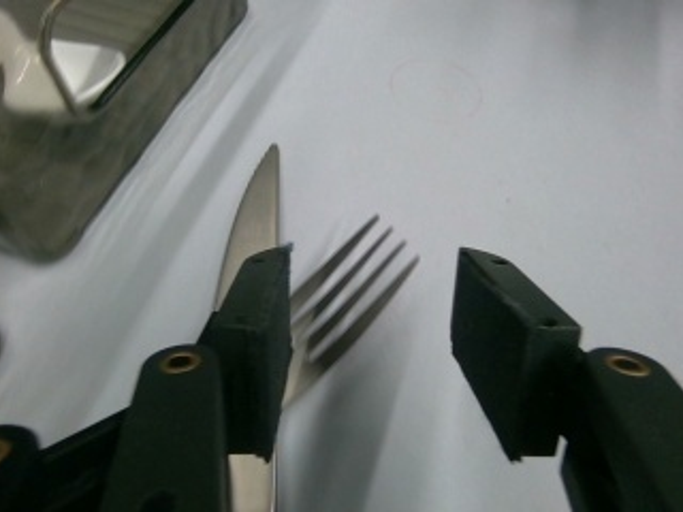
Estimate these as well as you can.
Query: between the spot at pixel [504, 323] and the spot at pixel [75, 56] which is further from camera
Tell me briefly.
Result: The spot at pixel [75, 56], I'd say.
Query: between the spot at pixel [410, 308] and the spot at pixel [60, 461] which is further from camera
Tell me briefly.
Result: It's the spot at pixel [410, 308].
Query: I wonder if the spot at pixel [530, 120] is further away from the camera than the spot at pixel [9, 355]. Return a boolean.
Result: true
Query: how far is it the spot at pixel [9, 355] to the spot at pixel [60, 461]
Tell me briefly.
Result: They're about 8.7 cm apart.
